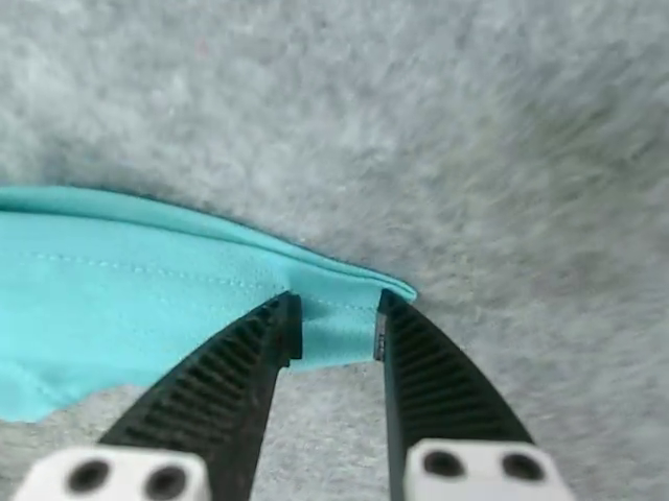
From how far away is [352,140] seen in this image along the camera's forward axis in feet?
0.314

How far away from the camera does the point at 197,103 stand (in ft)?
0.311

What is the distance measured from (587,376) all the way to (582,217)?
0.055 meters

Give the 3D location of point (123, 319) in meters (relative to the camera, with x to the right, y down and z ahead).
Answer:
(-0.053, 0.019, 0.123)

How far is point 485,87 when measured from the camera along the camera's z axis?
0.086 m

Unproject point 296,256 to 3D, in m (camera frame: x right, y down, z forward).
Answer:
(-0.008, 0.003, 0.114)

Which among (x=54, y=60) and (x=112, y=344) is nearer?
(x=54, y=60)

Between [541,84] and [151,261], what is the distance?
0.092 m

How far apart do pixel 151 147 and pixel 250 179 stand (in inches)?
0.86

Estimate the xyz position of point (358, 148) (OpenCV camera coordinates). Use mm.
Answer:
(6, -20, 97)

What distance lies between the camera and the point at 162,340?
12.6cm

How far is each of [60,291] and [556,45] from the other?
121 mm

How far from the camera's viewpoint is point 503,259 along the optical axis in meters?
0.110

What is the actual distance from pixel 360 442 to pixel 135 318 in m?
0.089

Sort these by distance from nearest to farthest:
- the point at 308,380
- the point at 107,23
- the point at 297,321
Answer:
the point at 107,23, the point at 297,321, the point at 308,380

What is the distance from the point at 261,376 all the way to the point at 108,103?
64 mm

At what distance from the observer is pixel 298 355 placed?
0.120 metres

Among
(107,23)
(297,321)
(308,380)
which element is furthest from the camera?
(308,380)

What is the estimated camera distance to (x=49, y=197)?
4.30 inches

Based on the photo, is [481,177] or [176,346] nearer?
[481,177]

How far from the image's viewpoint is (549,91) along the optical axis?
86 millimetres

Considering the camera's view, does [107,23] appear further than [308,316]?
No

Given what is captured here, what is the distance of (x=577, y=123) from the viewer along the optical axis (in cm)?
8.9
